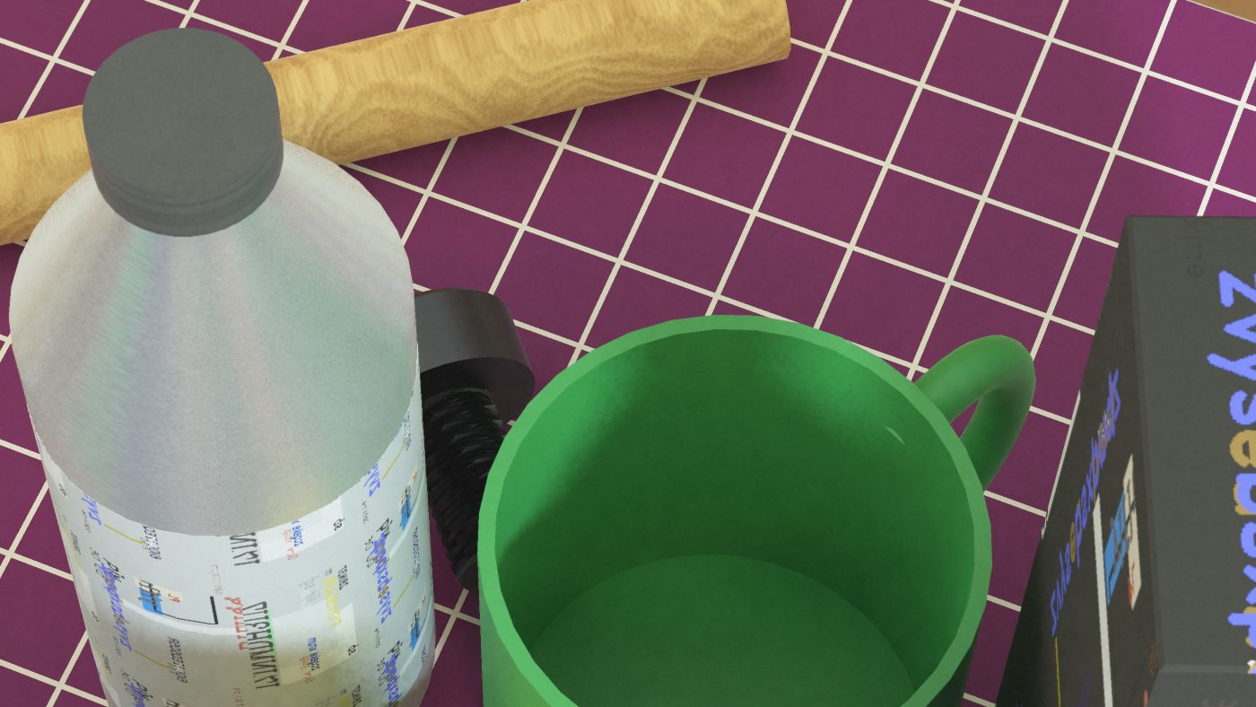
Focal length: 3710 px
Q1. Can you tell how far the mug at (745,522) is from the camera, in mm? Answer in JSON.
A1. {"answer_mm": 736}

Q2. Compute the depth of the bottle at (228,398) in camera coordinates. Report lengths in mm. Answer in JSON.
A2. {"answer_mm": 597}

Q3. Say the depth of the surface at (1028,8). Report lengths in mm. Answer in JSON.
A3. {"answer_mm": 820}

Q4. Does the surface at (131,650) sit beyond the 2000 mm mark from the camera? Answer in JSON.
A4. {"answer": false}

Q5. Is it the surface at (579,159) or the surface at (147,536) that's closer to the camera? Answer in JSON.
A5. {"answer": "surface at (147,536)"}

